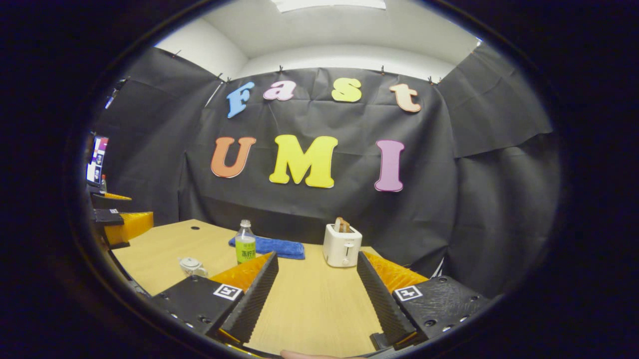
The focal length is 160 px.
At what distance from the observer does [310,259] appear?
622 millimetres

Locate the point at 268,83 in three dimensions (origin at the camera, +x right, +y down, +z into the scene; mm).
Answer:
(-440, -939, 1031)

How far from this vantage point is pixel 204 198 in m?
0.896

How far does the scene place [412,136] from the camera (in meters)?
0.765

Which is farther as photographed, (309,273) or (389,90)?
(389,90)

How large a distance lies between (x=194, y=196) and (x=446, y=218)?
1654 mm

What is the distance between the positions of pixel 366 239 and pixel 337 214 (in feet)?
0.741

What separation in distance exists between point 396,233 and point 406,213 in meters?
0.129

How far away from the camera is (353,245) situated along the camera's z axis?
0.541 m

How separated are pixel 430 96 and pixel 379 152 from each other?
0.732 meters

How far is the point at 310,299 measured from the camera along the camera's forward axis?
1.063ft

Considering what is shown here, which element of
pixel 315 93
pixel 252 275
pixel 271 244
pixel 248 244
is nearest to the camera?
pixel 252 275

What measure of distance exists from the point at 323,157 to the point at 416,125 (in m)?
0.605

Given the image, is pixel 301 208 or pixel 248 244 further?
pixel 301 208

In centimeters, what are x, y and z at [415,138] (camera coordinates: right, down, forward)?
(53.0, -28.7, 76.1)

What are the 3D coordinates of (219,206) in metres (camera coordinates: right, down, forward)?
(-0.663, 0.171, 0.880)

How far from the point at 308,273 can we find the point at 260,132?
0.937 meters

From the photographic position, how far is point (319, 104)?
36.53 inches

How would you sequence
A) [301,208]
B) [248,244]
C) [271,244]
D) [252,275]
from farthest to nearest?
1. [301,208]
2. [271,244]
3. [248,244]
4. [252,275]

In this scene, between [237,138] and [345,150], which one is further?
[237,138]

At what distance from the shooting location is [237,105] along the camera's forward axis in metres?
1.016

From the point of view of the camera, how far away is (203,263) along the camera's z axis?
382 mm

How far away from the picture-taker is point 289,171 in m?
0.872
